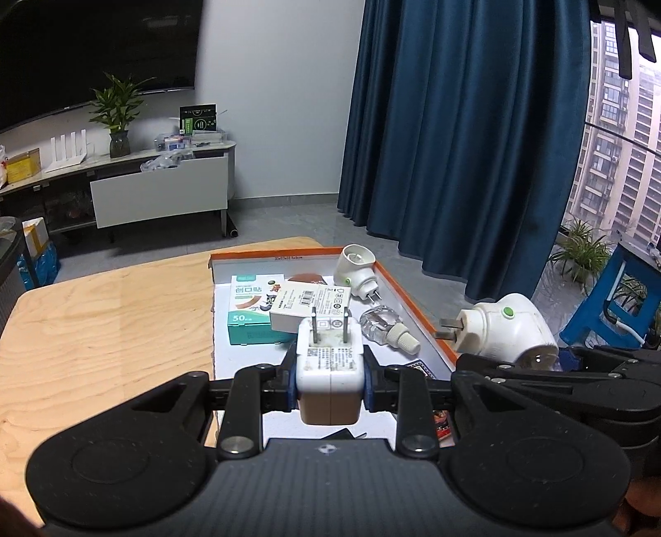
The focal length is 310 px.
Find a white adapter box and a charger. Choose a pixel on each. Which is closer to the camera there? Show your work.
White adapter box: pixel (297, 299), depth: about 31.5 cm
Charger: pixel (329, 345), depth: about 13.0 cm
Comparison: 13.0 < 31.5
Closer to the camera: charger
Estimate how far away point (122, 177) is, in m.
0.95
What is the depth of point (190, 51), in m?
1.07
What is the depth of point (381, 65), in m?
1.25
